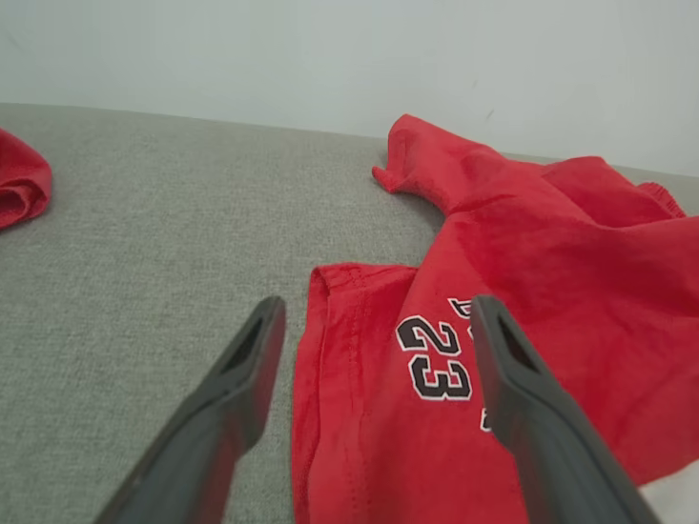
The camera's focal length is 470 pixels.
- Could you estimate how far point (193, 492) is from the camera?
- roughly 6.4 centimeters
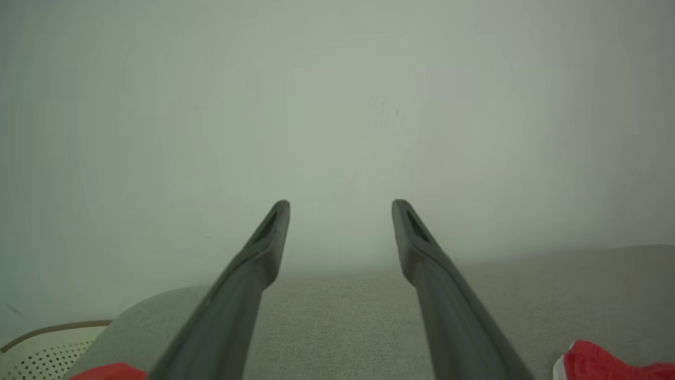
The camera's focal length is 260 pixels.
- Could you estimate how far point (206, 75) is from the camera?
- roughly 39.8 centimeters
